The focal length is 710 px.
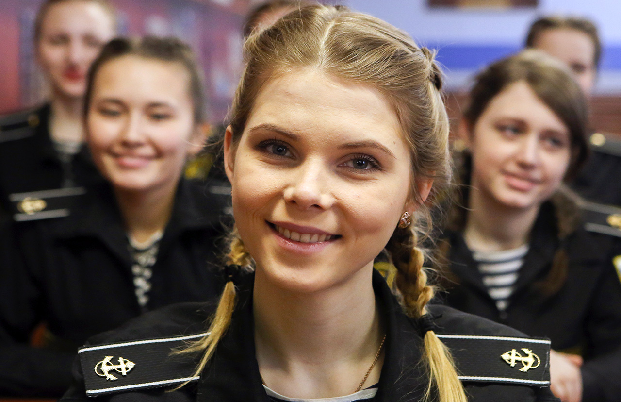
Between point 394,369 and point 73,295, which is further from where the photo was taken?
point 73,295

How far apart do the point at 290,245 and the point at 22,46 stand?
2.38 meters

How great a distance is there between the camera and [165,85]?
7.24 ft

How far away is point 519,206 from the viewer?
6.97 ft

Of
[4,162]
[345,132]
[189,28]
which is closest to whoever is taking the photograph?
[345,132]

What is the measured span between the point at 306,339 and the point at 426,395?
9.7 inches

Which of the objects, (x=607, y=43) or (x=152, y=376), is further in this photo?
(x=607, y=43)

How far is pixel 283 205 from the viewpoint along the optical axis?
1190 millimetres

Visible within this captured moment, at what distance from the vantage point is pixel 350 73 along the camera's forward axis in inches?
47.5

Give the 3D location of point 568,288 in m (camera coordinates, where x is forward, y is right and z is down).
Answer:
(2.19, 0.80, 0.27)

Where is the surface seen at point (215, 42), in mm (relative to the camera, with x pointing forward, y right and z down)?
(3977, -533, -890)

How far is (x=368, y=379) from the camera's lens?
1361mm

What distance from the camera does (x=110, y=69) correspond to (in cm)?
221

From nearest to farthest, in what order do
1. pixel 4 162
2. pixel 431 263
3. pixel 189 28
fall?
1. pixel 431 263
2. pixel 4 162
3. pixel 189 28

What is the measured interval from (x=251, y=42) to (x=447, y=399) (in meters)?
0.78

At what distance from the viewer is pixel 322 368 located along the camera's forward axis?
4.43ft

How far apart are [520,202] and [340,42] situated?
1079 millimetres

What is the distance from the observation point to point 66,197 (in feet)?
7.56

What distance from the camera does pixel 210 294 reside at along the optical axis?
2.19 metres

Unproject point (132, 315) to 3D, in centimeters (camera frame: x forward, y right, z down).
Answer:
(218, -55, 35)

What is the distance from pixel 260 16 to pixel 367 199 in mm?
1746

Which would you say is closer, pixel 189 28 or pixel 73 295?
pixel 73 295

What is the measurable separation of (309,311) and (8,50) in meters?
2.30
